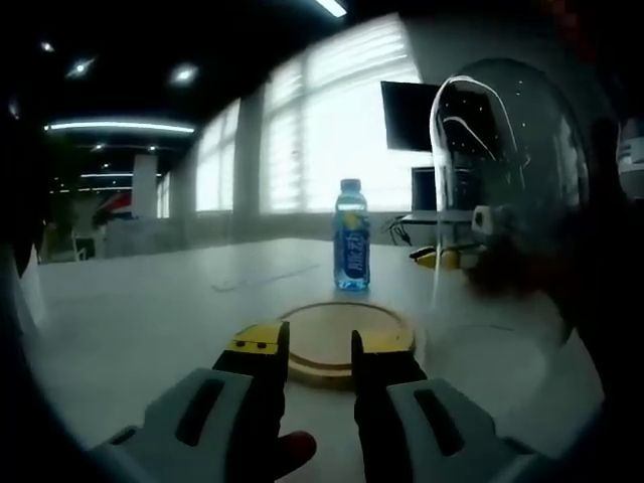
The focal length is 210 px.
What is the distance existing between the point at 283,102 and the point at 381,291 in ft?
7.914

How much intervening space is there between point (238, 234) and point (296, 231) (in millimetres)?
1039

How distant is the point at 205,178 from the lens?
333.2 cm

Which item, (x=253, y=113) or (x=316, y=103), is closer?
(x=316, y=103)

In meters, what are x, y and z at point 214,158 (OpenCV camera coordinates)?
(-1.914, -1.295, 3.110)

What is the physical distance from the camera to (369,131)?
1.495m

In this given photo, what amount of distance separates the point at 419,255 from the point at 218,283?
1.404 ft

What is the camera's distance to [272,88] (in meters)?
2.188

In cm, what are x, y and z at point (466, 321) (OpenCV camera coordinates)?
(19.2, 12.0, 23.0)

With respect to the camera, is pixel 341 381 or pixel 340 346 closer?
pixel 341 381

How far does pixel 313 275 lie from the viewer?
0.526m

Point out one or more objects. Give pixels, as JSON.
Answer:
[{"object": "glass cover", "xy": [508, 191]}]

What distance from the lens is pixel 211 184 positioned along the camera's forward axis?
314.6 cm

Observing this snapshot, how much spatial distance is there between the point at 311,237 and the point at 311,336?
5.601 feet

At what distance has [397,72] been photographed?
49.52 inches

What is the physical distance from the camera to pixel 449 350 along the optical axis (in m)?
0.178

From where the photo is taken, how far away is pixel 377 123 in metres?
1.441

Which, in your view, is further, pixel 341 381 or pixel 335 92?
pixel 335 92
